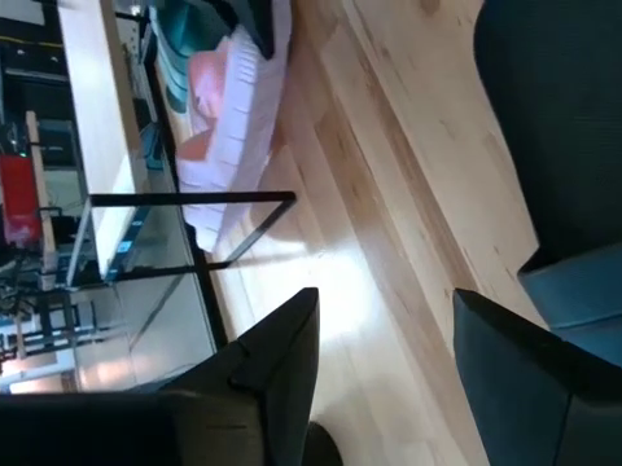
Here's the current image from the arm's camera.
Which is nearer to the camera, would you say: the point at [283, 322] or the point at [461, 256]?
The point at [283, 322]

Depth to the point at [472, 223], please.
25.6 cm

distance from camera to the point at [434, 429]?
29.1 cm

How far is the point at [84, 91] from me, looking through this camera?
47.2 cm

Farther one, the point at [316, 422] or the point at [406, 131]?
The point at [316, 422]

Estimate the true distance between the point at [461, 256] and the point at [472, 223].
2.3 cm

